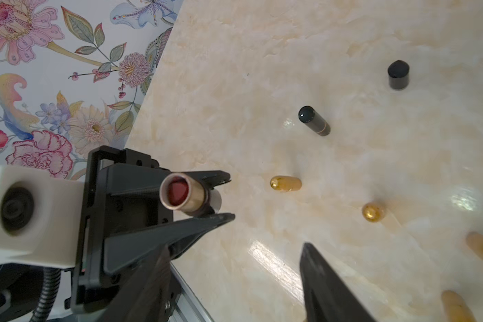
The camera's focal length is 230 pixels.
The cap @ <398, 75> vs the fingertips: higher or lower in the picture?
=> The cap @ <398, 75> is higher in the picture.
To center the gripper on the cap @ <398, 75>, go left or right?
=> Right, no doubt.
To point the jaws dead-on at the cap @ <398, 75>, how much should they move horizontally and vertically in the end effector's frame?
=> Shift 18.3 cm right and 2.2 cm up.
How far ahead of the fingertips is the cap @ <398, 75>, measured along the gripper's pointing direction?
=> 19.6 cm more.
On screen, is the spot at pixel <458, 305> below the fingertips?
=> Yes.
